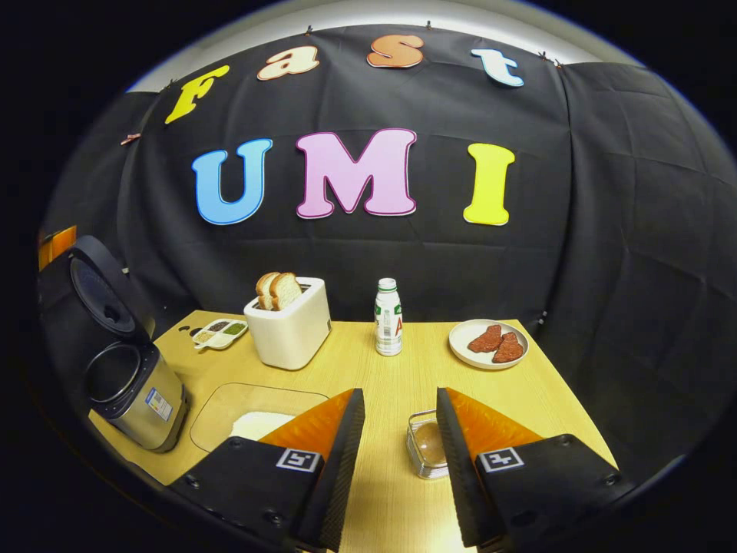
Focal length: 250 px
Question: distance from camera to the pale wooden table at (368,369)? Tell me briefly.
Answer: Its depth is about 0.527 m.

Question: Pick the nearer of the surface at (325,278) and the bottle at (388,316). Tell me briefly.
Answer: the bottle at (388,316)

Question: What distance is there between the white toaster at (290,326) and the bottle at (388,316)? Tell me briefly.
Answer: ~0.215 m

Question: Quick one: depth of the white toaster at (290,326)? Tell me briefly.
Answer: Around 0.485 m.

Question: How far into the scene is the surface at (336,355), counting from the camera? Tell me briefly.
Answer: It's 0.584 m away.

Question: Between the surface at (485,296) and the surface at (235,320), which is at greater depth? Tell me briefly.
Answer: The farther one is the surface at (485,296).

Question: Out of the surface at (200,352) and the surface at (507,138), which one is the farther away? Tell me briefly.
Answer: That would be the surface at (507,138).

Question: Estimate depth: the surface at (573,332). Tell me briefly.
Answer: 0.670 m.

